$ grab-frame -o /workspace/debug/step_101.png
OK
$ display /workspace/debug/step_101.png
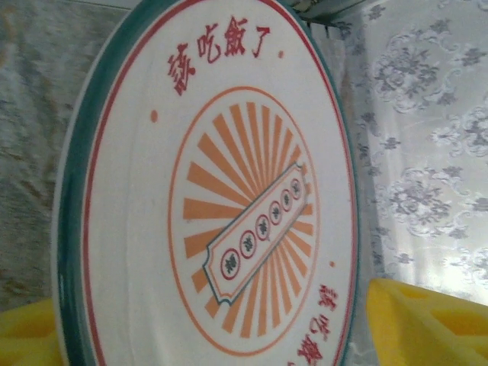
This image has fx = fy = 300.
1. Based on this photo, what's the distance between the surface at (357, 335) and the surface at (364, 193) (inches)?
About 5.2 in.
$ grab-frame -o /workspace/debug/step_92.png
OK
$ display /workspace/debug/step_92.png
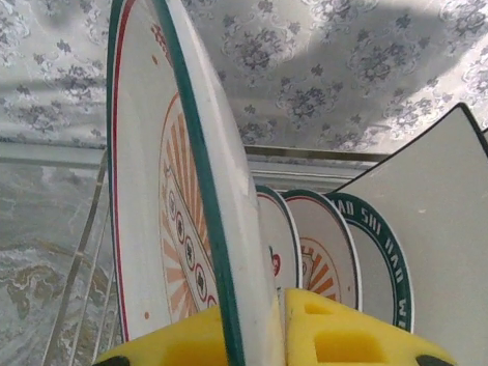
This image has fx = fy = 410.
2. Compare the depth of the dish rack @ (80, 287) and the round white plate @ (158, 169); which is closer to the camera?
The round white plate is in front.
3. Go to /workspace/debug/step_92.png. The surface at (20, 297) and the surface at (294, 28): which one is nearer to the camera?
The nearer one is the surface at (294, 28).
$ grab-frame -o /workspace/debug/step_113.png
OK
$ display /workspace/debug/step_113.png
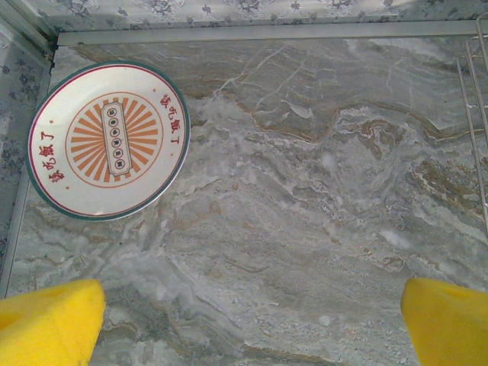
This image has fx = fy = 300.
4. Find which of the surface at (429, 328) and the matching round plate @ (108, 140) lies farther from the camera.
The matching round plate @ (108, 140) is the more distant one.
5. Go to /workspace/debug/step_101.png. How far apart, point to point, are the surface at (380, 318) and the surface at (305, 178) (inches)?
Just about 4.6 in.
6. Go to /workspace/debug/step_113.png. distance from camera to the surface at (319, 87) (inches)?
About 14.5 in.
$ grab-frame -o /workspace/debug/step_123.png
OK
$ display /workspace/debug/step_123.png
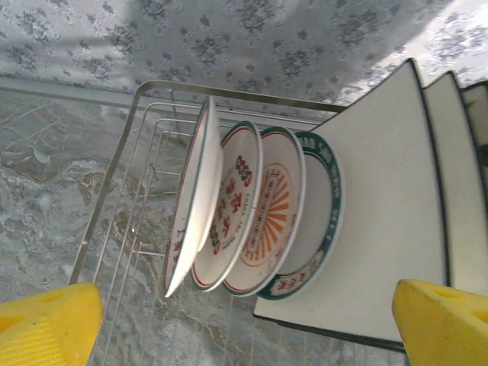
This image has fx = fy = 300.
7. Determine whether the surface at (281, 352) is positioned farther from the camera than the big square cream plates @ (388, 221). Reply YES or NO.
YES
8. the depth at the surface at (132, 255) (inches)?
15.3 in, roughly.
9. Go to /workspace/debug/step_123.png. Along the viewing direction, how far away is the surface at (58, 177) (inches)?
It's 16.5 in away.
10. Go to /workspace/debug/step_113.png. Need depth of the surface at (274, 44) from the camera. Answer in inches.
About 15.3 in.
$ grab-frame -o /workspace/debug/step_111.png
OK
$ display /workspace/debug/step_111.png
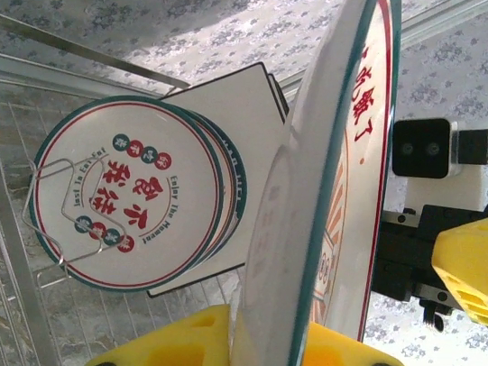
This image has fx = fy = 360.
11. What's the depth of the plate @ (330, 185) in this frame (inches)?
Around 2.3 in.
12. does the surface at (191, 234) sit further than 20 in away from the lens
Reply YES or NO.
NO
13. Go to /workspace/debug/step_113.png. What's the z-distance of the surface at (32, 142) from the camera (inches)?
Approximately 13.9 in.
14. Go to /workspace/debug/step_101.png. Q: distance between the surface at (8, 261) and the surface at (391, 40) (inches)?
That's roughly 11.6 in.
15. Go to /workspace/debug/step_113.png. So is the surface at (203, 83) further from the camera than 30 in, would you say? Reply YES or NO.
NO
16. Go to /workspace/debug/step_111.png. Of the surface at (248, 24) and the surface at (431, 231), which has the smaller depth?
The surface at (431, 231), I think.
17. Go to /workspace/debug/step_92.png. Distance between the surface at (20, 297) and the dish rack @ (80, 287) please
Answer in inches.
Roughly 2.1 in in a straight line.
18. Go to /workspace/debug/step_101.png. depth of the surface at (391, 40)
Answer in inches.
10.0 in or so.
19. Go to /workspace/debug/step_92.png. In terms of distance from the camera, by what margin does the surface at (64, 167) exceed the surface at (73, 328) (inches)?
Roughly 3.2 in.
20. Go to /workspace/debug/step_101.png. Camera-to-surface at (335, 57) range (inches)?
Close to 9.1 in.
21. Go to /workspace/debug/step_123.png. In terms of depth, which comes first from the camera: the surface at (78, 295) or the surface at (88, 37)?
The surface at (78, 295) is closest.
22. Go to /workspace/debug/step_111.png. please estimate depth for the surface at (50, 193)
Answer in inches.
About 12.8 in.
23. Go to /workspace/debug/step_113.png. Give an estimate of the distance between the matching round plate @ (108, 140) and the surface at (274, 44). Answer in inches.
About 9.6 in, straight-line.
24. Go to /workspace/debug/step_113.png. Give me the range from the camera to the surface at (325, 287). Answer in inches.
12.4 in from the camera.
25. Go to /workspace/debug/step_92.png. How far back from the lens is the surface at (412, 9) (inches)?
It's about 12.3 in away.
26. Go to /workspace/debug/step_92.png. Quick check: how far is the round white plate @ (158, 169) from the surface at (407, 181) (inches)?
Looks like 7.9 in.
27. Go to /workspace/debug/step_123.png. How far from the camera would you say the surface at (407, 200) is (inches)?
Approximately 8.6 in.
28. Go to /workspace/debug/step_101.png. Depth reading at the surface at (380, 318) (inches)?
It's about 3.3 in away.
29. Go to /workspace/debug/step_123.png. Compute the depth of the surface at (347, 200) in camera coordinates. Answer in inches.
I'd say 10.6 in.
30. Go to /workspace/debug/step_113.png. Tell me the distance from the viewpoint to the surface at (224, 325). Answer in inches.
It's about 12.3 in away.
